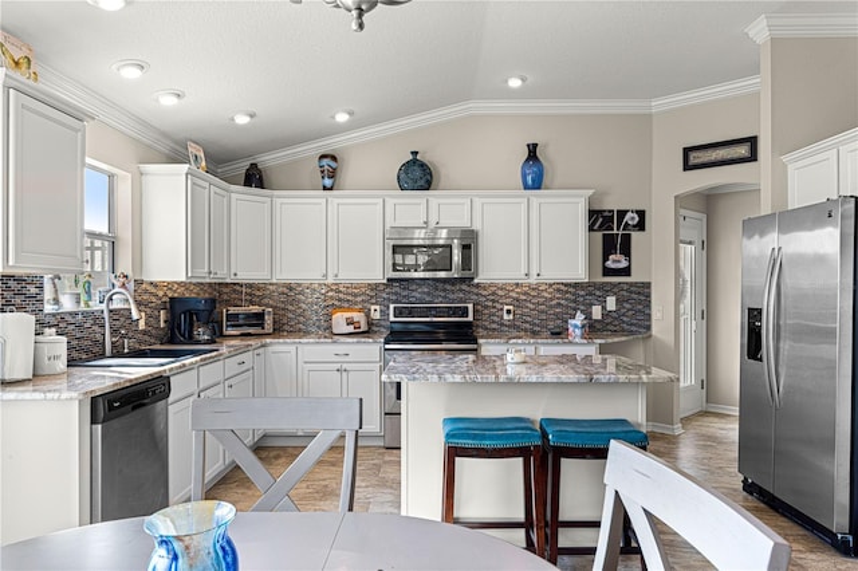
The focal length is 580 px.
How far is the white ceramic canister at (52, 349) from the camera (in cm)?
281.2
